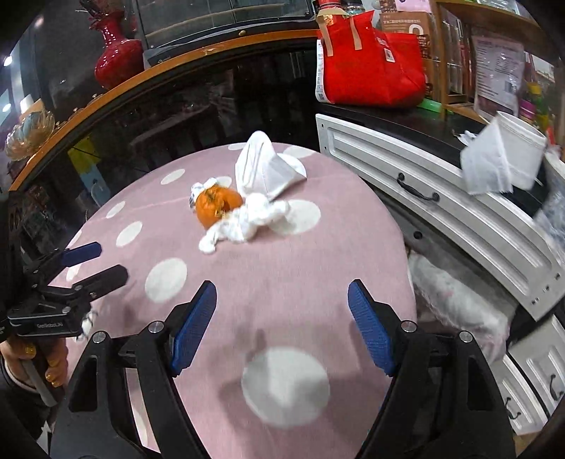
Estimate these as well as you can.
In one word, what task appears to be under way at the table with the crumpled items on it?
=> Cleaning
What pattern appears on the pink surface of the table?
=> White polka dots
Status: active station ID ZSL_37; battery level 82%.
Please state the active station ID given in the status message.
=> The active station ID is ZSL_37.
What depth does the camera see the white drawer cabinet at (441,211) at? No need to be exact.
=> 0.35 m.
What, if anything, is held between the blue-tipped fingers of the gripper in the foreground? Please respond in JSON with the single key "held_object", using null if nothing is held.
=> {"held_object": null}
